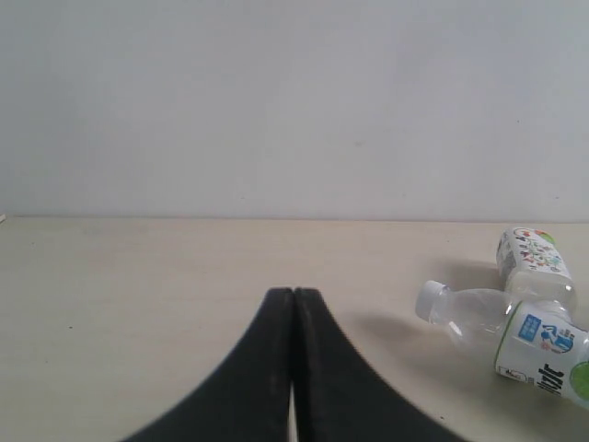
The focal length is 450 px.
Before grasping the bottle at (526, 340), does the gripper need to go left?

No.

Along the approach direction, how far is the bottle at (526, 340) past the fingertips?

That'd be 7.5 in.

